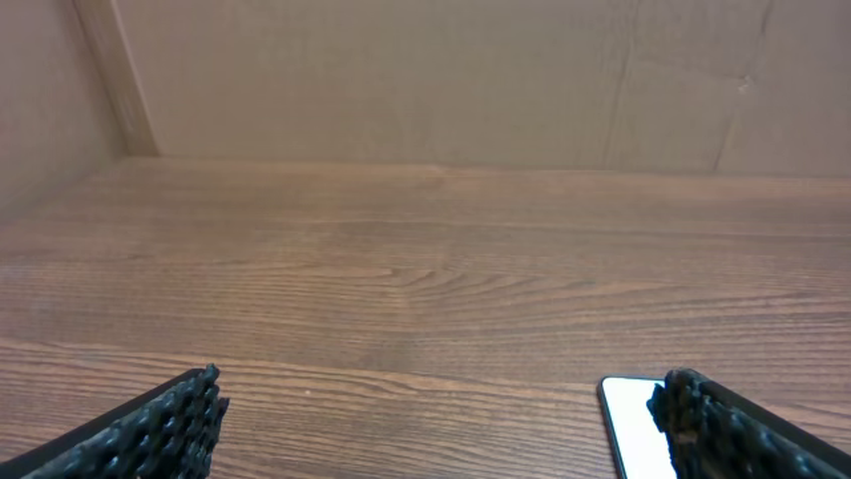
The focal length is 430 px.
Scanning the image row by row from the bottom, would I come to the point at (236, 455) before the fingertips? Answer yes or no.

yes

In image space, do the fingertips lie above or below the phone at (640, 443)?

above

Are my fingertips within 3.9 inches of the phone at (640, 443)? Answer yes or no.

no

